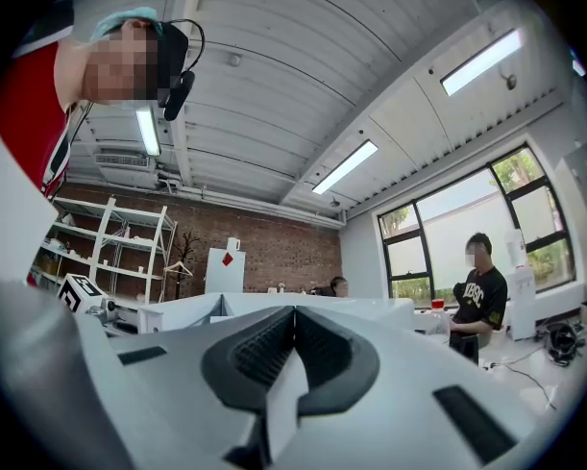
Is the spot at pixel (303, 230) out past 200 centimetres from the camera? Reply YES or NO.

YES

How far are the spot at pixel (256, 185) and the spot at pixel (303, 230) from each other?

About 142 centimetres apart.

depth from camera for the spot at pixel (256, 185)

Close to 263 centimetres.

